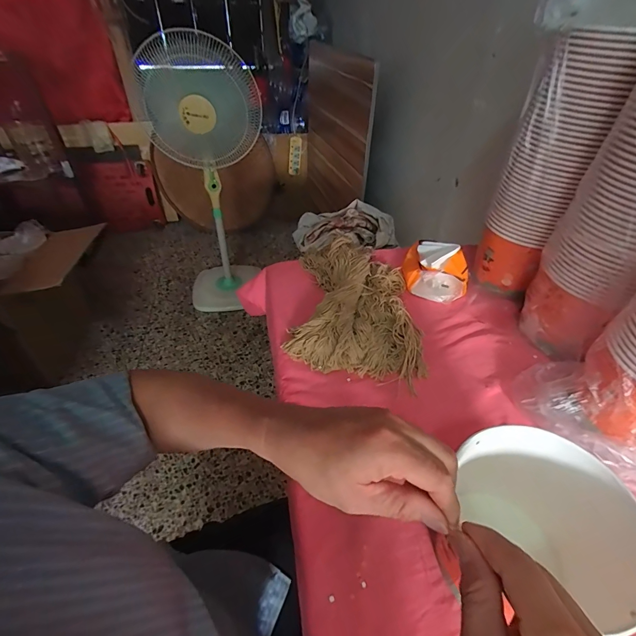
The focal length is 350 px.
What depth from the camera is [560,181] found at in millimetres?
550

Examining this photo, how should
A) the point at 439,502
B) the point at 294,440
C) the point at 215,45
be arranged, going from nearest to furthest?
the point at 439,502
the point at 294,440
the point at 215,45

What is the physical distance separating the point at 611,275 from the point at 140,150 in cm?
244.5

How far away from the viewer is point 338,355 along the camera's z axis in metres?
0.574

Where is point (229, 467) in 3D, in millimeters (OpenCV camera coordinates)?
(-310, 528, 1236)

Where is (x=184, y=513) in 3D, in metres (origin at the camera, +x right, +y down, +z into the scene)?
(-0.426, 0.623, 1.120)

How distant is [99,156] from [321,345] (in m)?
2.400

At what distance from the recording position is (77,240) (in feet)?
4.407

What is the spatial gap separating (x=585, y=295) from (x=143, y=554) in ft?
2.072

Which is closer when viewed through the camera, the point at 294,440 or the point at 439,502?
the point at 439,502

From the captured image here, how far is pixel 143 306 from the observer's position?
6.164ft

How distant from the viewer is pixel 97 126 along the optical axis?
206.7 centimetres

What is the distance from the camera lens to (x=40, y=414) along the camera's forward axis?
28.8 cm

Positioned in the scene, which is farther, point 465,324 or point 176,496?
point 176,496

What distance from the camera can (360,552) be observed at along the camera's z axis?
39.0 cm

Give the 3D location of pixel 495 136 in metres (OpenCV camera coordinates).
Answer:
(0.509, -0.519, 1.004)

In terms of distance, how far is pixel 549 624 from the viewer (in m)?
0.168

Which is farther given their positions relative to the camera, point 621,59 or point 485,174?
point 485,174

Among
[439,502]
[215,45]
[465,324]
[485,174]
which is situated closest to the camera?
[439,502]

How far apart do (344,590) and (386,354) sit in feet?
1.063

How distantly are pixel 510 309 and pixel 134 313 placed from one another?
173.8cm

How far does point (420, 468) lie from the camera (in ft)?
0.762

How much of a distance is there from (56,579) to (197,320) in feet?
5.330
